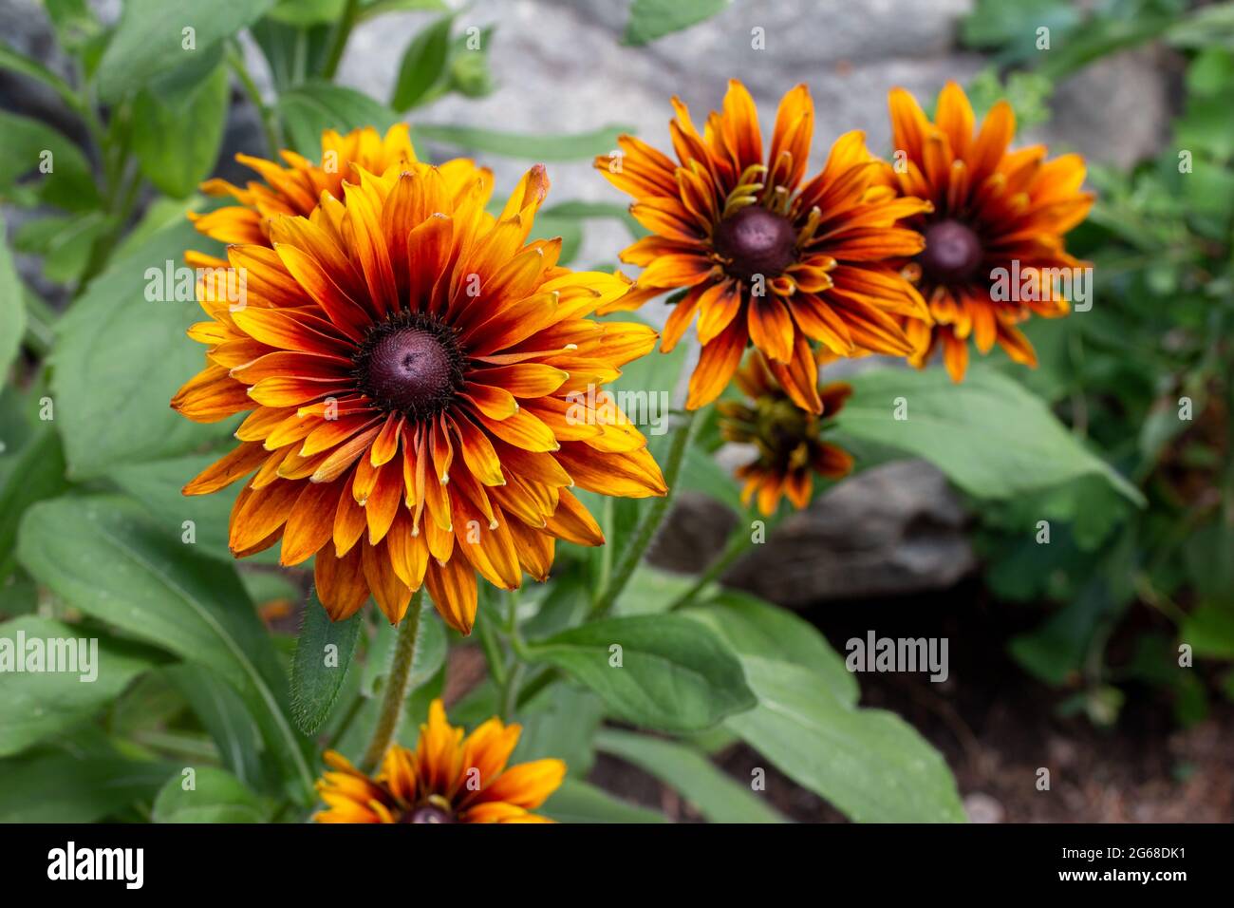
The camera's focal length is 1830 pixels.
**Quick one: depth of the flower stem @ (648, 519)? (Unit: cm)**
47.5 cm

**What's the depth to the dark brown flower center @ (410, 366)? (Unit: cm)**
38.9 cm

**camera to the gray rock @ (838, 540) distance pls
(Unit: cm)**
74.7 cm

